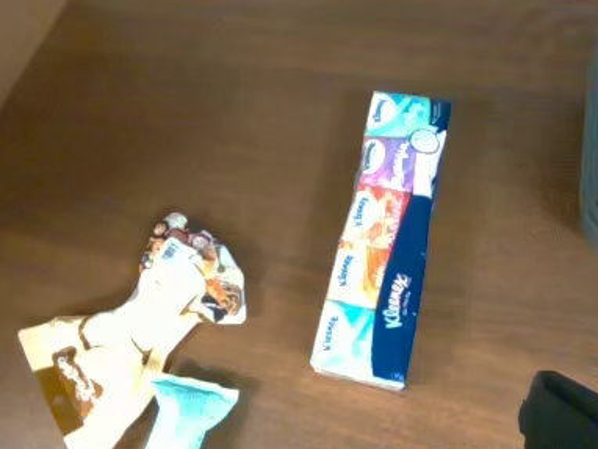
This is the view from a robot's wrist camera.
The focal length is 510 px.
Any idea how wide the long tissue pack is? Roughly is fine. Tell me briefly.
Looks like 3 inches.
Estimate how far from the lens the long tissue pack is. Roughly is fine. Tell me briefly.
Roughly 16 inches.
